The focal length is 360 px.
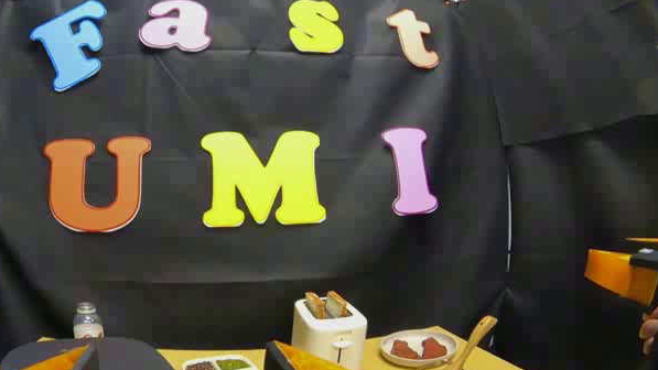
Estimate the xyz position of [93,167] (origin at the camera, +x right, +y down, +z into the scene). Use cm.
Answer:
(-60.7, -5.8, 76.6)

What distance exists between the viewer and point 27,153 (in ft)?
2.268

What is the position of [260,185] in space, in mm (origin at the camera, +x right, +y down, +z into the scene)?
(-183, 2, 930)

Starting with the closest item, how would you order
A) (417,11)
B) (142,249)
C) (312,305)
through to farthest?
1. (312,305)
2. (142,249)
3. (417,11)

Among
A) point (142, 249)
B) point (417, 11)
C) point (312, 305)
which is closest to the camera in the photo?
point (312, 305)

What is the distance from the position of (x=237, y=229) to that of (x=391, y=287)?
1.560ft

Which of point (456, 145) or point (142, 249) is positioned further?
point (456, 145)

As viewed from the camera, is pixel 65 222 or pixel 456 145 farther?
pixel 456 145

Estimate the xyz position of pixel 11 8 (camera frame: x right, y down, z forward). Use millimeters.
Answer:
(-991, -752, 690)

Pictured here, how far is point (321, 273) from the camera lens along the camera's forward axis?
3.051 feet

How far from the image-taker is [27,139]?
27.39 inches

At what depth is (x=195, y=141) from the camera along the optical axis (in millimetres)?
884

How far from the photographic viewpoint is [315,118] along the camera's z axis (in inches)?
39.57

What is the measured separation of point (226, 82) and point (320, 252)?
598 mm

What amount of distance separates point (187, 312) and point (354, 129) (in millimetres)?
739

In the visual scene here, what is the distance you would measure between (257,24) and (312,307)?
92.1 centimetres

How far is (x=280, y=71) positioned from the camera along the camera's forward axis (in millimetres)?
991

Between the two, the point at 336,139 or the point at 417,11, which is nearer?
the point at 336,139

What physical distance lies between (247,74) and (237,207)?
0.438 meters

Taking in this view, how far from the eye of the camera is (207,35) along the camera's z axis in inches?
36.79

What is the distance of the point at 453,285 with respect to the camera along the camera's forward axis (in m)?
0.970

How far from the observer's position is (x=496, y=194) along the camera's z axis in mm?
1020

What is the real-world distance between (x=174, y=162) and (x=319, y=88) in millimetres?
487
